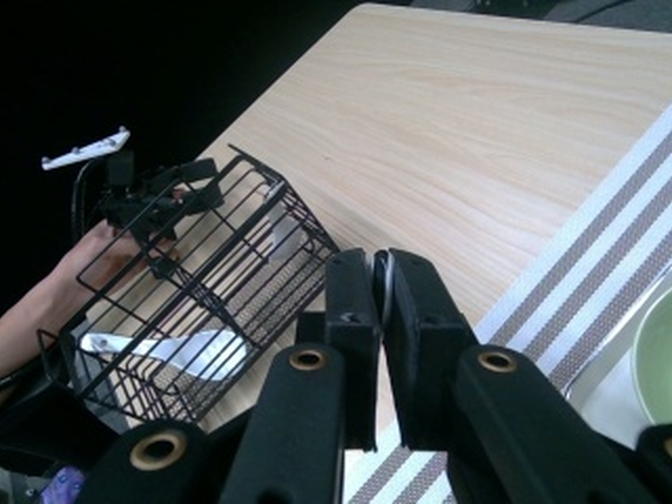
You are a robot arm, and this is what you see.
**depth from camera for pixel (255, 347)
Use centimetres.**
I'd estimate 37.9cm.

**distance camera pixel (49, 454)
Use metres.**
Maybe 0.577m.

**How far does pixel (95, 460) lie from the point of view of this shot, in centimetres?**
61.8cm from the camera.

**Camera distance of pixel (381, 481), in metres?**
About 0.310m from the camera.

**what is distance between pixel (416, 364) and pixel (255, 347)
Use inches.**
My estimate is 12.6in.

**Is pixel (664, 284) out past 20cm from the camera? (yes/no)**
Yes

